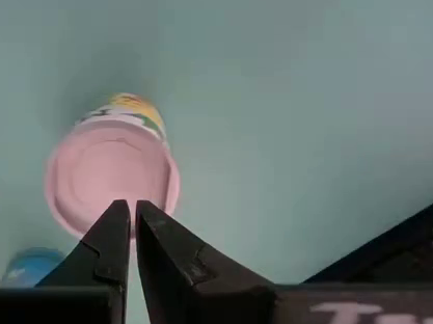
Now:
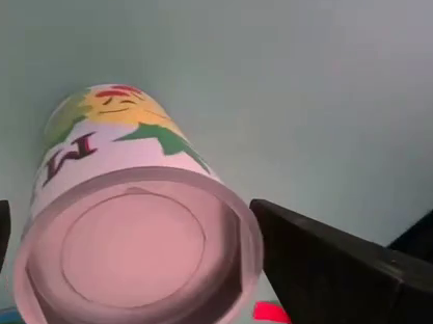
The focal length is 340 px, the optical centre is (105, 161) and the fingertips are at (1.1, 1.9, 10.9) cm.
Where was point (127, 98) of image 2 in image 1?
[138, 102]
